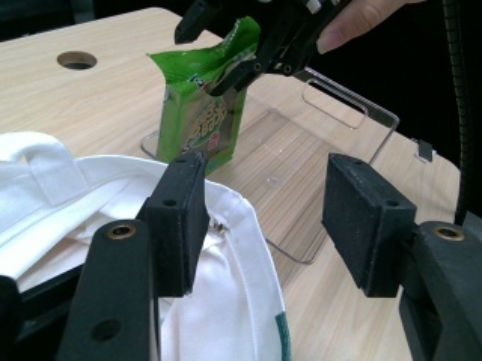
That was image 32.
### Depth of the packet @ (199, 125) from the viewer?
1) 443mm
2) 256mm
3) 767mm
2

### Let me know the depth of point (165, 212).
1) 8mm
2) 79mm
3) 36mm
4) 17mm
2

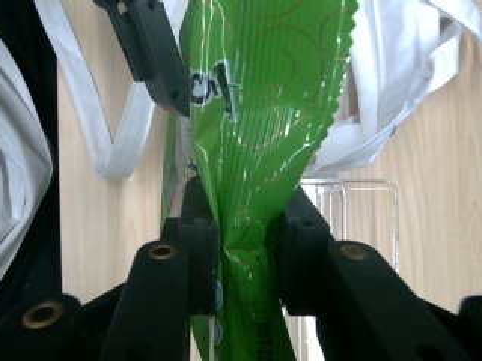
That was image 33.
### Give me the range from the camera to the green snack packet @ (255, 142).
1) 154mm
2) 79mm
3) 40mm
2

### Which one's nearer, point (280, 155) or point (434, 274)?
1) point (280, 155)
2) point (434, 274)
1

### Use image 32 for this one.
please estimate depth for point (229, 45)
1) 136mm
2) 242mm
2

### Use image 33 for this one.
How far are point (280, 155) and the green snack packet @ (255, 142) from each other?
7mm

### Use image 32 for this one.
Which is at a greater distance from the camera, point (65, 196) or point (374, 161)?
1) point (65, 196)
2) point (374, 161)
2

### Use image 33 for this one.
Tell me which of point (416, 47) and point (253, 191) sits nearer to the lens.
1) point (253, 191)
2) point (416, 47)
1

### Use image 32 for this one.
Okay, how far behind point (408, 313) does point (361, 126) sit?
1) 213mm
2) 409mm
2

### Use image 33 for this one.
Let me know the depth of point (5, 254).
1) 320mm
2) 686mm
1

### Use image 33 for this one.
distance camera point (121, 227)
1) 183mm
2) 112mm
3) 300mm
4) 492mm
3

